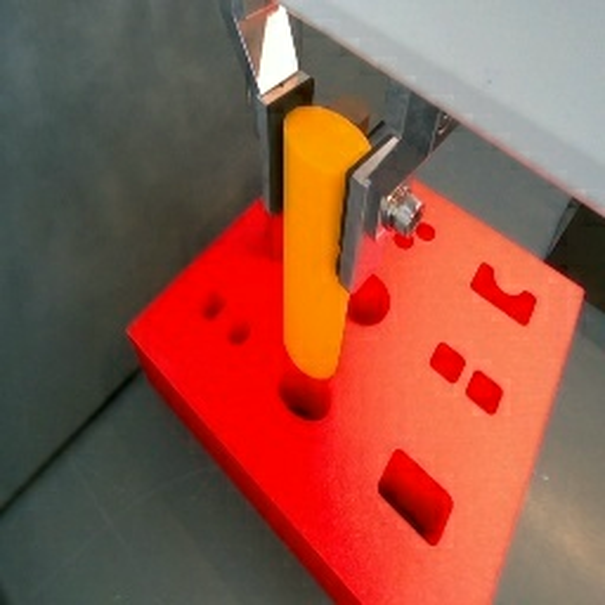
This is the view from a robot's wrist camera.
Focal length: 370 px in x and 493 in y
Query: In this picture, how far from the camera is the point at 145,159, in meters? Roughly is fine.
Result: 0.28
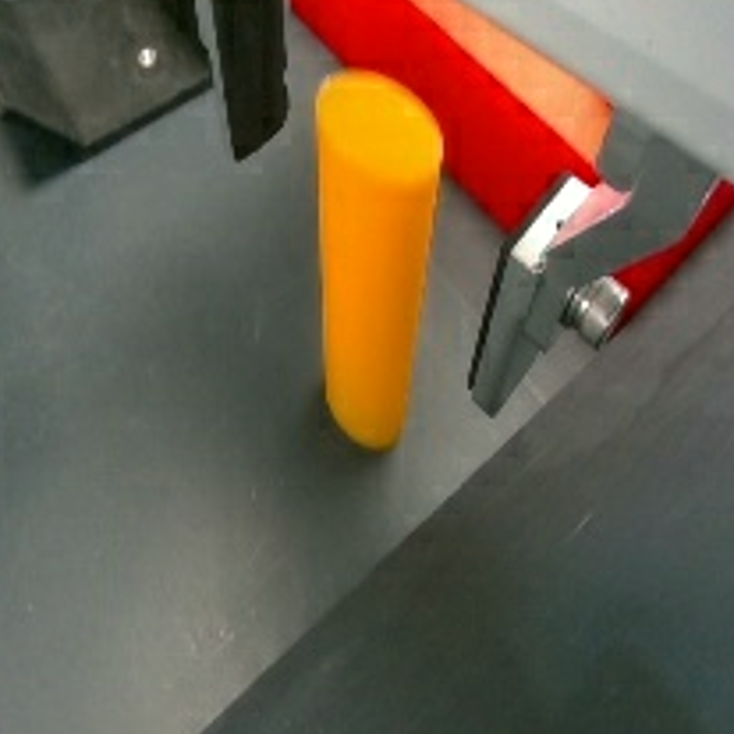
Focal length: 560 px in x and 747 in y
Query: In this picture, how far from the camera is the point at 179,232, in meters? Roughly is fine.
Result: 0.25
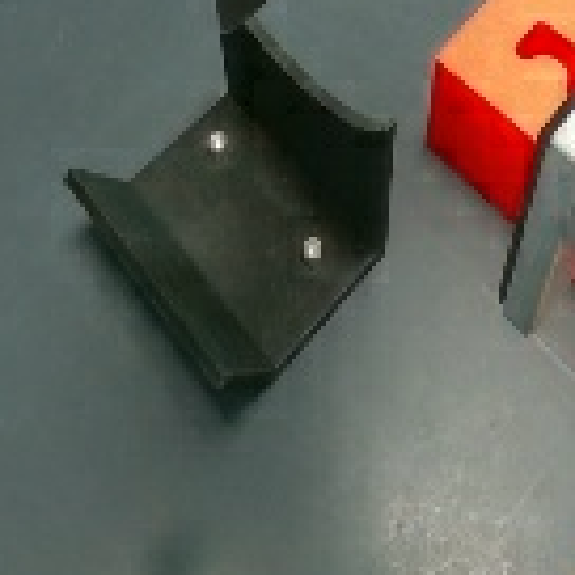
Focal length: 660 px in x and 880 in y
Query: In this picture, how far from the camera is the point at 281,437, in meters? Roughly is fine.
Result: 0.30
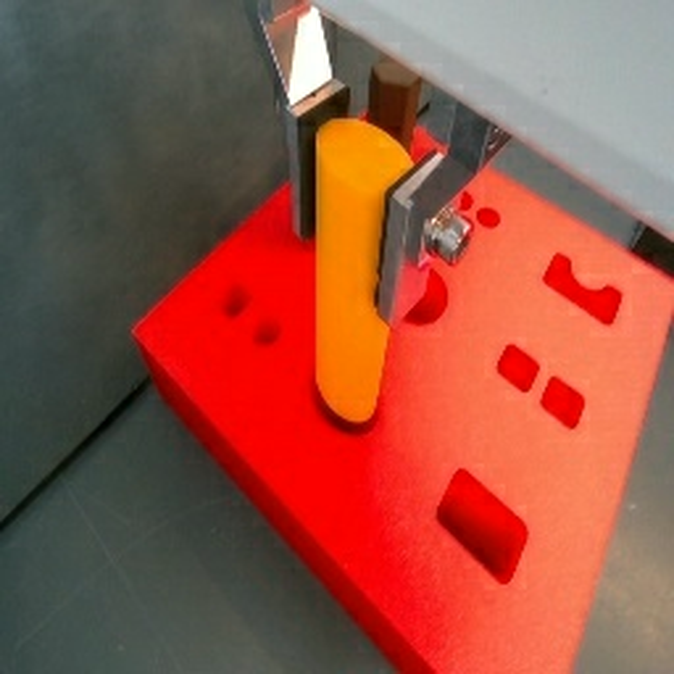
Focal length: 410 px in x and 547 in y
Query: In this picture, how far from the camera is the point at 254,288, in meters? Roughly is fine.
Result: 0.24
